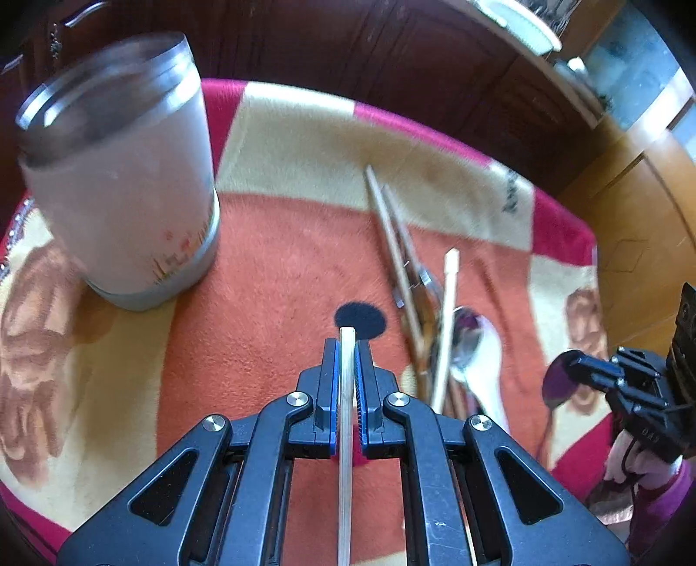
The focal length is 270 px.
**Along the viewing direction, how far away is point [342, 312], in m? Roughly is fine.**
0.17

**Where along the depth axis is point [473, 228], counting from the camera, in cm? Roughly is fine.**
24

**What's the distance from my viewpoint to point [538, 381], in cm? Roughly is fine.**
21

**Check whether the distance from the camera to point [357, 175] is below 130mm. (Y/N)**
N

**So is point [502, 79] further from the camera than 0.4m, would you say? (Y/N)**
Y

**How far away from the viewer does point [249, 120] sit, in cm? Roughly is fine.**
17

